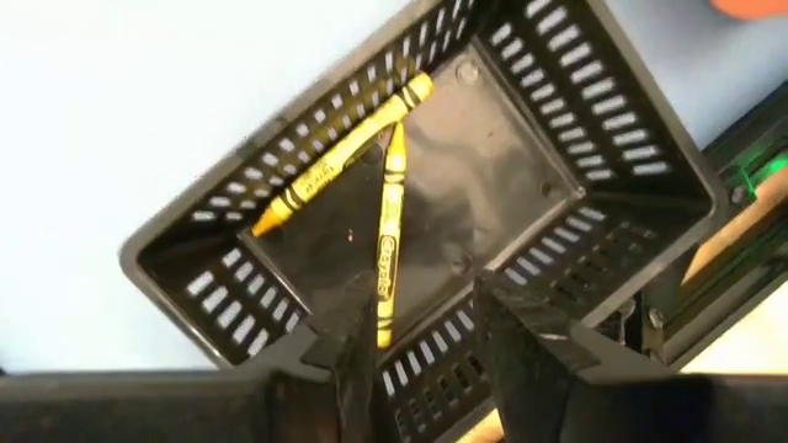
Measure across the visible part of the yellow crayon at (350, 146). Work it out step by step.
Actual span ≈ 9.3 cm
Endpoints: (252, 234), (428, 78)
Span in the image = √((428 - 252)² + (234 - 78)²) = 235 px
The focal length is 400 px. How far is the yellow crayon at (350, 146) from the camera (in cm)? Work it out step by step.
Distance = focal length × actual span / span in the image = 400 × 9.3 / 235 = 15.8 cm
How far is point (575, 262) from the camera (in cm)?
15.2
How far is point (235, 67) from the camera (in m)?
0.152
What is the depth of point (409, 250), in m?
0.175
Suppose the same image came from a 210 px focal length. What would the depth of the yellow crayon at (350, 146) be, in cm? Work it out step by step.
Distance = focal length × actual span / span in the image = 210 × 9.3 / 235 = 8.3 cm
